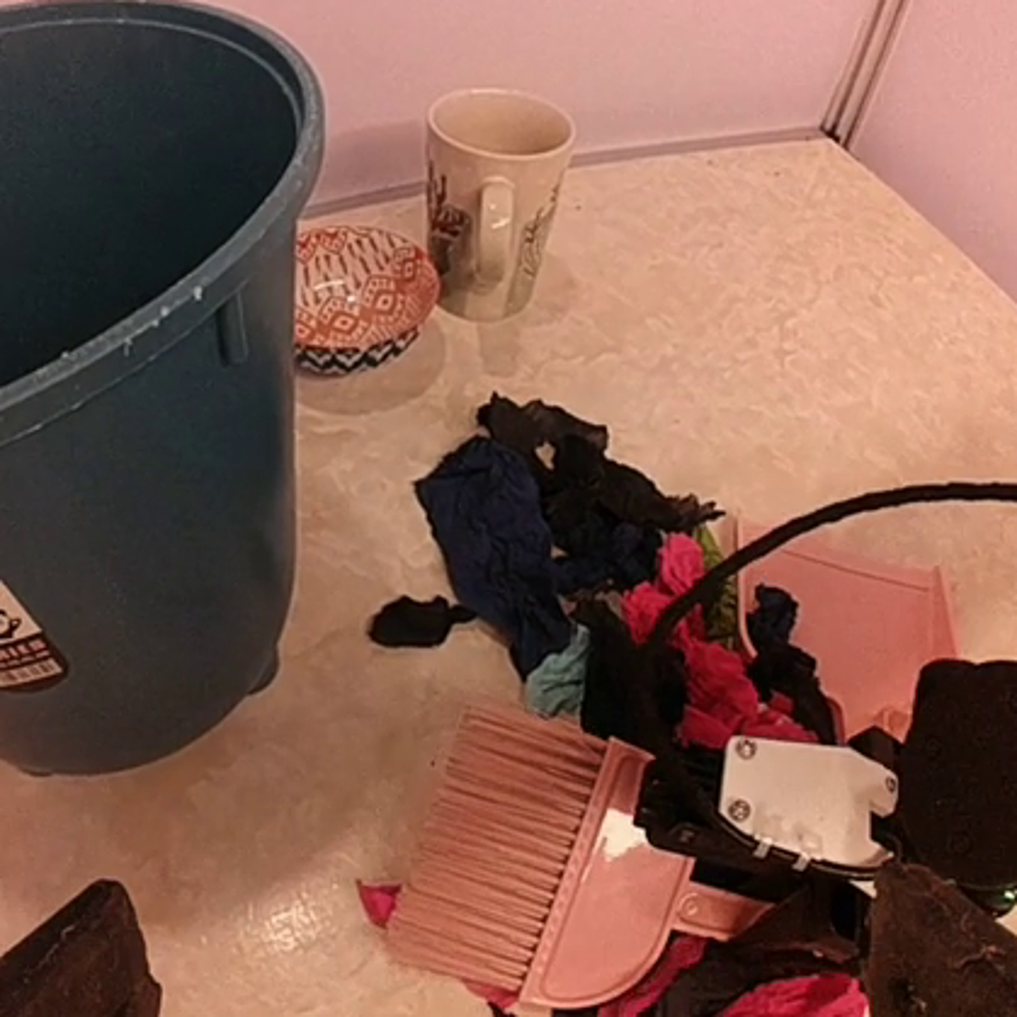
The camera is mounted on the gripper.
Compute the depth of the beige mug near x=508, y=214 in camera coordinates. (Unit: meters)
~0.472 m
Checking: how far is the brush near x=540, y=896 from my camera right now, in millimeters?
~341 mm
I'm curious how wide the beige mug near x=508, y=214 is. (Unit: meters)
~0.081 m
